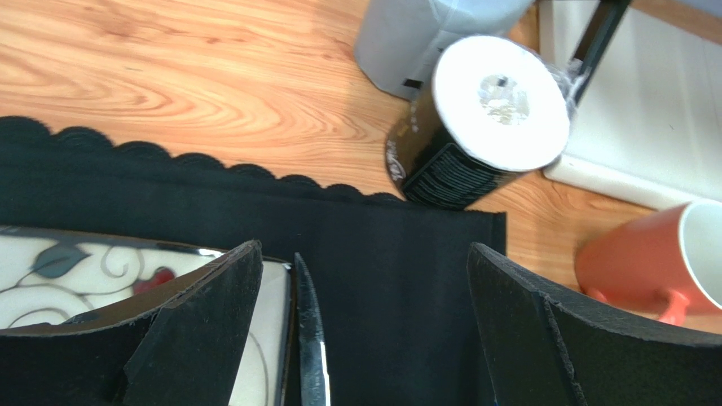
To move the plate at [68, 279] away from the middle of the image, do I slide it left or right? left
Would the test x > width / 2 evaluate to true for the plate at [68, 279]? no
